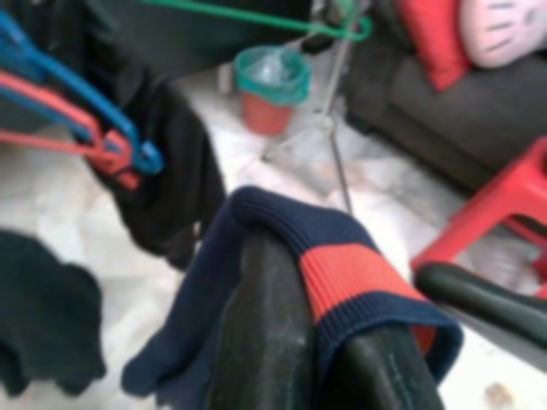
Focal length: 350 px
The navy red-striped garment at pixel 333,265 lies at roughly 6 cm from the camera.
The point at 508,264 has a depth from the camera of 114 cm.
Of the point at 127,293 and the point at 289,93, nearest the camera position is the point at 127,293.
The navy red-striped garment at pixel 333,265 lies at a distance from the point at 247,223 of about 3 cm.
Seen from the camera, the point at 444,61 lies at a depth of 105 cm.
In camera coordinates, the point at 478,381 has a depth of 92 cm.
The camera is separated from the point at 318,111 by 101 cm.
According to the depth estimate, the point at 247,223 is 9 cm from the camera.
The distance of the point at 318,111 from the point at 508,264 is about 81 cm.
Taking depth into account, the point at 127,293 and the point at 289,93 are 81 cm apart.
